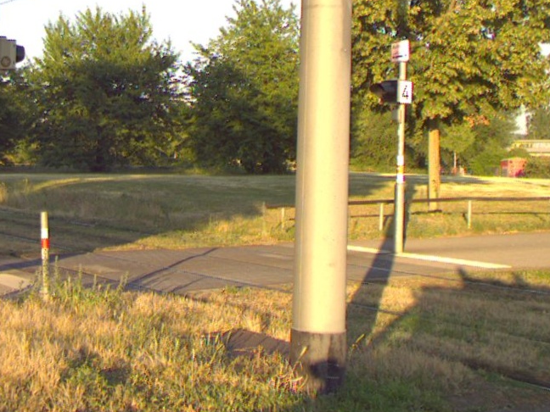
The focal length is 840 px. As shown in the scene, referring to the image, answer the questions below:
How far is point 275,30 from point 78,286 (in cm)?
3932

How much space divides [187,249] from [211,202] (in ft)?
29.9

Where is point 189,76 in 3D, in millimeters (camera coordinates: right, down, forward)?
(-4737, -6917, 47096)

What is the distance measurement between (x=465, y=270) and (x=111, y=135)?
37064mm

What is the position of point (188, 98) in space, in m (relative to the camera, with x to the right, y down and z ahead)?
(-4.88, -5.89, 48.19)

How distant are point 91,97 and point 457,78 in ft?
97.6

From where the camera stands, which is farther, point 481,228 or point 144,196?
point 144,196

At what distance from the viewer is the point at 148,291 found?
891 centimetres

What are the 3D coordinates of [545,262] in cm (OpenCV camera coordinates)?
(400, 81, 1449)

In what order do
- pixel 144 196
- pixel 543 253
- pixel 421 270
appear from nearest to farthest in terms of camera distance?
1. pixel 421 270
2. pixel 543 253
3. pixel 144 196

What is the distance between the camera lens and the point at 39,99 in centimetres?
4724

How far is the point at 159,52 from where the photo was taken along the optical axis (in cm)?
4704

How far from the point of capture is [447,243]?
16.9 meters

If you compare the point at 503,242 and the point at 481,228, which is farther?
the point at 481,228

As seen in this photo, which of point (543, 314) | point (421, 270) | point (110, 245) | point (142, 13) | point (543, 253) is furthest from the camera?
point (142, 13)

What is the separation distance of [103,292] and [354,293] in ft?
10.9

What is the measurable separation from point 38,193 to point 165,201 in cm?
592

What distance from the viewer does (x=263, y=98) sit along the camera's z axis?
46.0 meters

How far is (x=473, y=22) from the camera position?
64.8 feet

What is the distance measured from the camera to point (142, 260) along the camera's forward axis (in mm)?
12583

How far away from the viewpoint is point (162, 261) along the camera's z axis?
12.6 metres

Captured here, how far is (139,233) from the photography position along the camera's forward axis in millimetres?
17047

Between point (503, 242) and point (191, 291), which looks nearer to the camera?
point (191, 291)
